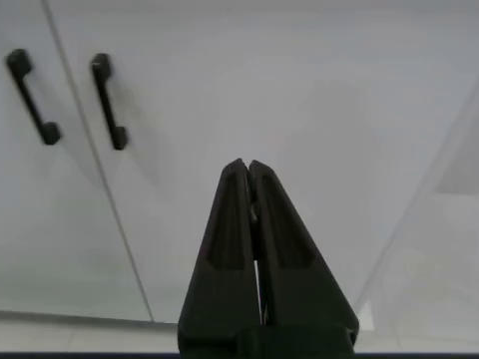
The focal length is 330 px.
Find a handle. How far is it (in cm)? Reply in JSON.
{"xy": [100, 64], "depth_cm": 27.7}
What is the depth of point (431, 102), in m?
0.287
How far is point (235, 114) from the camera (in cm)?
31.5
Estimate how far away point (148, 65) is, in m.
0.288
